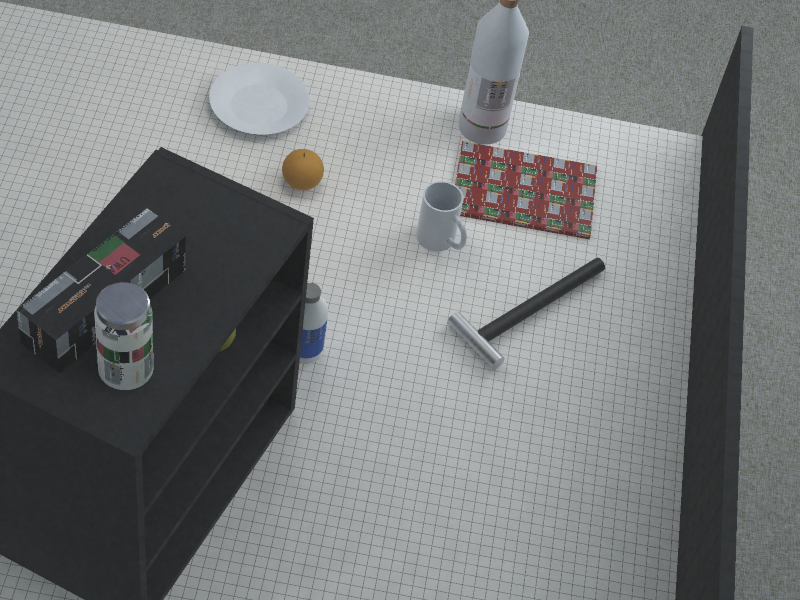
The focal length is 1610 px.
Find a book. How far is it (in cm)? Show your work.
Location: (526, 190)
Edges: (456, 177), (593, 202)
Size in pixels = sqrt((593 - 456)^2 + (202 - 177)^2) = 139 px
Actual size: about 24.0 cm
Distance from the camera = focal length * actual size / size in pixels = 1610 * 24.0 / 139 = 278.0 cm
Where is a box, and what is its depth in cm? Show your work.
Location: (77, 290)
Edges: (29, 348), (174, 229)
Size in pixels = sqrt((174 - 29)^2 + (348 - 229)^2) = 188 px
Actual size: about 22.9 cm
Distance from the camera = focal length * actual size / size in pixels = 1610 * 22.9 / 188 = 196.1 cm
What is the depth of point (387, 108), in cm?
289.0
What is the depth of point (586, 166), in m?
2.841
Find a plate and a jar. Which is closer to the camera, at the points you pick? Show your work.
Plate: at (259, 98), depth: about 286.5 cm
Jar: at (124, 336), depth: about 183.5 cm
Compare the depths: 183.5 < 286.5
Closer to the camera: jar
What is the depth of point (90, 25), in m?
2.937
